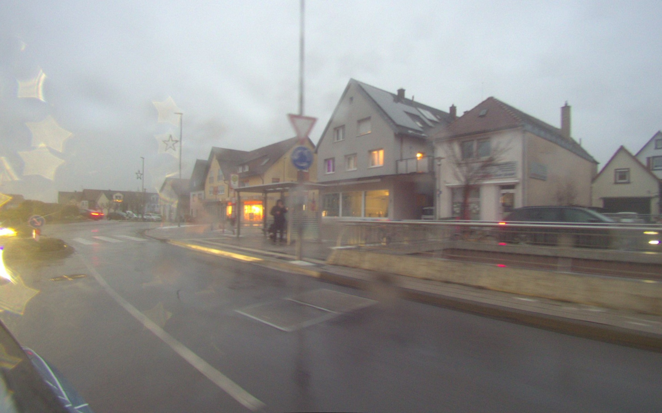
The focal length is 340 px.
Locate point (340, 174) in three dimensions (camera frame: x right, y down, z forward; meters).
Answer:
(1.35, -2.72, 30.88)

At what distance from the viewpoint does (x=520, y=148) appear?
20.0m

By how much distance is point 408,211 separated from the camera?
27.0m

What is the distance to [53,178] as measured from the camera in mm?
11890

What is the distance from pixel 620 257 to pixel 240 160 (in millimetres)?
56563

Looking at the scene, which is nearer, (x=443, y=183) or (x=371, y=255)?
(x=371, y=255)

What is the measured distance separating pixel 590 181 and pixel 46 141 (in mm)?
36517

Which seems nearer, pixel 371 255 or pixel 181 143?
pixel 371 255

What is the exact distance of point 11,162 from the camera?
1106 cm

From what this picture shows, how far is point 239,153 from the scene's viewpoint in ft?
202

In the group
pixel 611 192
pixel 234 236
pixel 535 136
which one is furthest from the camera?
pixel 611 192

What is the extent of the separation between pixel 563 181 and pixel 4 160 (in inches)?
1171

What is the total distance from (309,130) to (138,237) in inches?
562

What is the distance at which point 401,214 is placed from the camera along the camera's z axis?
86.7 feet

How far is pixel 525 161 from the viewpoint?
19.7 metres

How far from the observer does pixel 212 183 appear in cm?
5980

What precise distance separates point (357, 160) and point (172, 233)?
15533 millimetres

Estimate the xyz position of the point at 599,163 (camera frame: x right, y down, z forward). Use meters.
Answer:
(26.30, -3.89, 33.08)

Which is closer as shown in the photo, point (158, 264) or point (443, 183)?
point (158, 264)

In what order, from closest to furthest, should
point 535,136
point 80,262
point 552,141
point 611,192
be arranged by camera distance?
point 80,262 < point 535,136 < point 552,141 < point 611,192

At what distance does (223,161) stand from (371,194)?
108 feet

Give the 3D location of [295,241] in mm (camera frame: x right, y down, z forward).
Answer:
(-1212, 1408, 13825)

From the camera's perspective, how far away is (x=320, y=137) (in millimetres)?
33413
